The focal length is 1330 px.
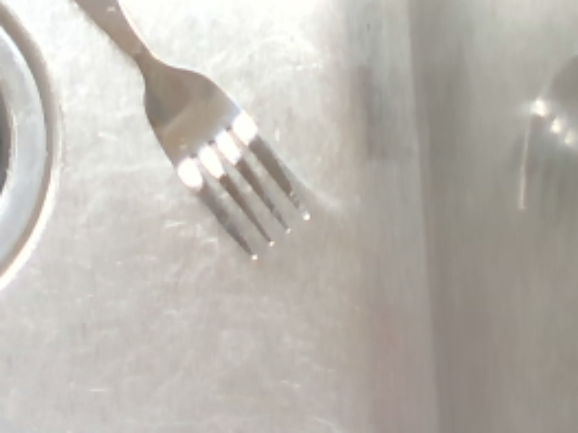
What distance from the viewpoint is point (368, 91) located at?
38.2 centimetres

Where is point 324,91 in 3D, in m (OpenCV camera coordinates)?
(0.010, -0.036, 0.386)

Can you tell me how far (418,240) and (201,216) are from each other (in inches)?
2.44

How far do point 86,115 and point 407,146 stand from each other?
3.62 inches

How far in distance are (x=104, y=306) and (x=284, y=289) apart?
52 millimetres

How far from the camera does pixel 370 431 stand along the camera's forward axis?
1.264 feet

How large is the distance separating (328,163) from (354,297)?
39 millimetres

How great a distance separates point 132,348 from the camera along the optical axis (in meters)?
0.38

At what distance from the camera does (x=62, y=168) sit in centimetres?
37.9

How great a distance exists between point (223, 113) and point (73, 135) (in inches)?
1.71

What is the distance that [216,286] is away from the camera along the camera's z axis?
15.08 inches

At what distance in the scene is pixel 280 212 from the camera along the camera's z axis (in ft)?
1.26

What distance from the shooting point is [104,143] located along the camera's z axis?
0.38 meters

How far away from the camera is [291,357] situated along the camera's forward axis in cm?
38.4

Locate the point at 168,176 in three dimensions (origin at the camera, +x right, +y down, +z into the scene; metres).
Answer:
(-0.035, -0.011, 0.382)

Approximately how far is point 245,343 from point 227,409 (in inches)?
0.75

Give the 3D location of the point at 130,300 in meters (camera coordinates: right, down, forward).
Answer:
(-0.045, 0.024, 0.381)

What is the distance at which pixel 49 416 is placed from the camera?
0.38m
